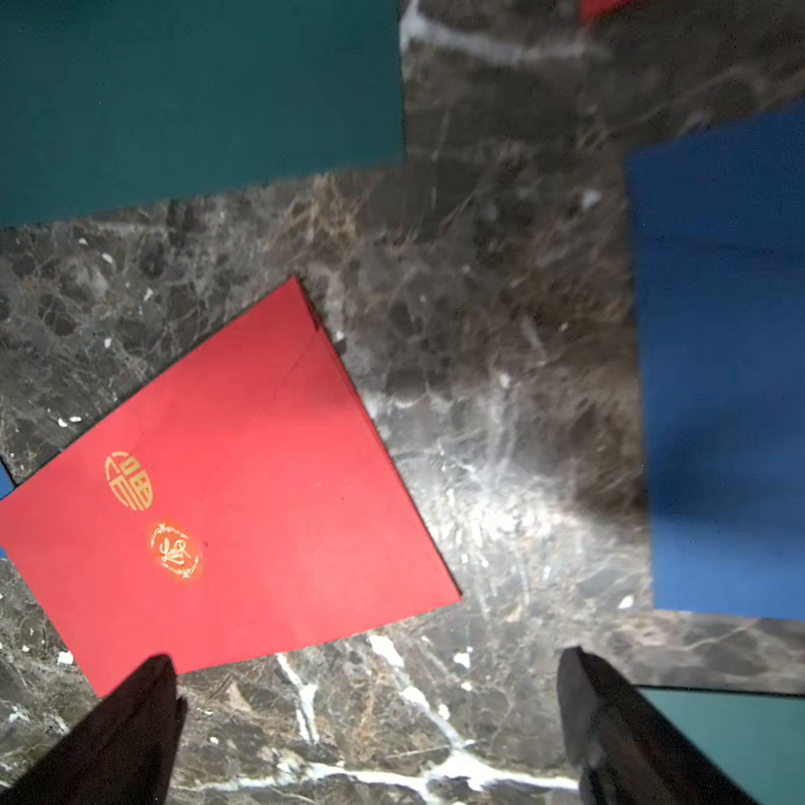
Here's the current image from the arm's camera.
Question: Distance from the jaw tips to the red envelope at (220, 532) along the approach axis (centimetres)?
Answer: 7.8 centimetres more.

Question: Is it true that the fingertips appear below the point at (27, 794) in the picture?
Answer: No.

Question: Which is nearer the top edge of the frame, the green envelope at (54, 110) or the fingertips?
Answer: The green envelope at (54, 110) is closer to the top edge than the fingertips.

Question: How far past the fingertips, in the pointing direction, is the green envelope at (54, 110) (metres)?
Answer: 0.115 metres or so.

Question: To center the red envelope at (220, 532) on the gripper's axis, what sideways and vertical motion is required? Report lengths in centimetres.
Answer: You'd move 6.0 centimetres left and 3.2 centimetres down.

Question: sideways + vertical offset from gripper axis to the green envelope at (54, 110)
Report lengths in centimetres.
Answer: Go 10.7 centimetres left and 10.6 centimetres up.

